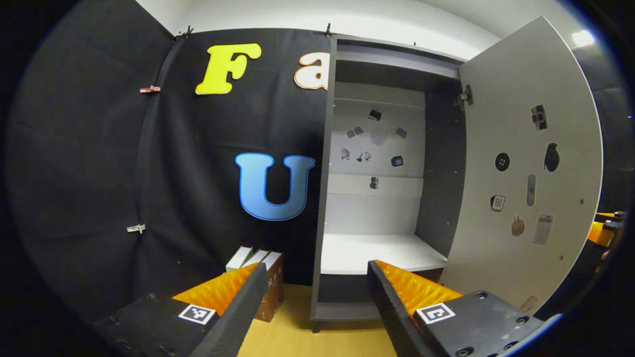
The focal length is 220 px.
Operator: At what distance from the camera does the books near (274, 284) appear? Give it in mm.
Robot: The camera is 611 mm from the books near (274, 284).
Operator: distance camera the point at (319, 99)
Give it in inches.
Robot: About 32.6 in from the camera.
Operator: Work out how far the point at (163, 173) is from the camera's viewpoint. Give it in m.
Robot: 0.751 m or so.
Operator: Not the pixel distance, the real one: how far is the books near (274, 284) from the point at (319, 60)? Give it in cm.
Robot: Straight line: 103.4 cm.
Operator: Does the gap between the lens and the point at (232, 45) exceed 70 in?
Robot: No
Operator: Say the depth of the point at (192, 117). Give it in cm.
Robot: It's roughly 76.8 cm from the lens.
